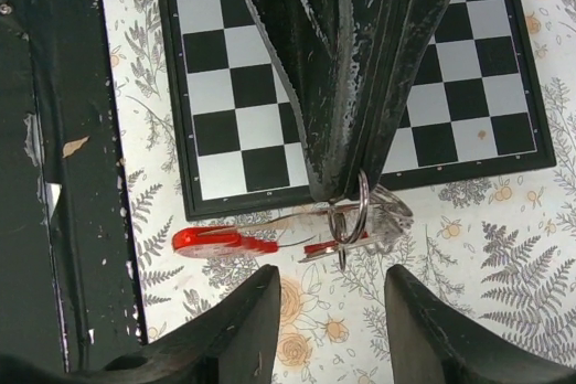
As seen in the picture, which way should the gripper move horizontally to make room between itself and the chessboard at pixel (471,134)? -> Left.
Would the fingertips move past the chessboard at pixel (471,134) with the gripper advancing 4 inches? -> Nope.
